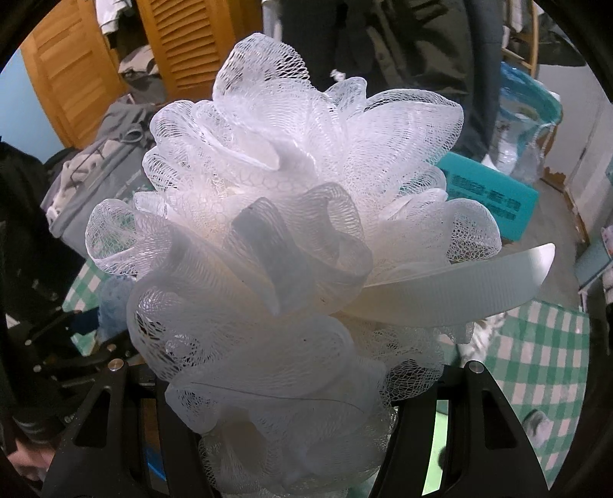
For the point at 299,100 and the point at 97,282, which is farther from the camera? It's the point at 97,282.
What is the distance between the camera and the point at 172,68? The point at 172,68 sits about 55.2 centimetres away.
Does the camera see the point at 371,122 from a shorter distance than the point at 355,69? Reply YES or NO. YES
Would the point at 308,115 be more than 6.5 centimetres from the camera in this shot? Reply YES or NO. YES
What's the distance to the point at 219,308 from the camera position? 6.1 centimetres.
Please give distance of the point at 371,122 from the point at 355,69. The distance is about 44.1 centimetres.
